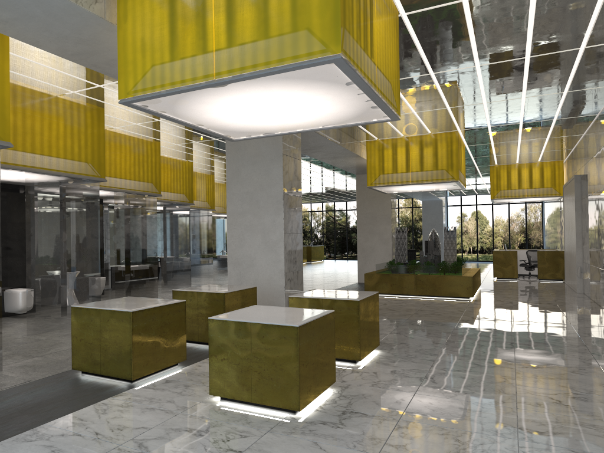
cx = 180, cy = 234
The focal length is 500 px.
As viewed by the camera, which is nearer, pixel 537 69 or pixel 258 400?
pixel 258 400

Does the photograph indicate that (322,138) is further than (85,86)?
Yes

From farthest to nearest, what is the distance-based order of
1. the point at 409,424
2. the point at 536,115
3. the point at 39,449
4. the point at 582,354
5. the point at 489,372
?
the point at 536,115 > the point at 582,354 > the point at 489,372 > the point at 409,424 > the point at 39,449

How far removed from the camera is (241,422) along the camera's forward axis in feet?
20.1

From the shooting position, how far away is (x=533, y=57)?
10.4 m

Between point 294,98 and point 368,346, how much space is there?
4887mm

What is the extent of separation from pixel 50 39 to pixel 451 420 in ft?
25.2

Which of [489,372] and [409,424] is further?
[489,372]

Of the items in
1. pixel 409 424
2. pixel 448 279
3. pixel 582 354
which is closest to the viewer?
pixel 409 424

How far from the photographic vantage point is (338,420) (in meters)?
6.12

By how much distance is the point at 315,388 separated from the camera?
666 centimetres

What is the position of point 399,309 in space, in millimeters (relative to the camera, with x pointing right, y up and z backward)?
(6770, -2324, -15557)

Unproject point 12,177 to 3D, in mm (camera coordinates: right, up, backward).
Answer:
(-4476, 1522, -13460)

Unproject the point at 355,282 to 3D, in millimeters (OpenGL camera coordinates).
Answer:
(8683, -2407, -24904)

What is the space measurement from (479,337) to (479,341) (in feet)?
1.67

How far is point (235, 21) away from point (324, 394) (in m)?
5.14

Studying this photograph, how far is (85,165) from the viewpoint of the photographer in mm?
13335

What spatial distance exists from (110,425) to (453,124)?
15424 millimetres

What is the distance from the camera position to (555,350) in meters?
9.74

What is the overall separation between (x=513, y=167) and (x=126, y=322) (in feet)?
84.6

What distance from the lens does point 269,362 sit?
6.39 meters

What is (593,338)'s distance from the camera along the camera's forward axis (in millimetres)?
10872

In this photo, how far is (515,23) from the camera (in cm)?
869
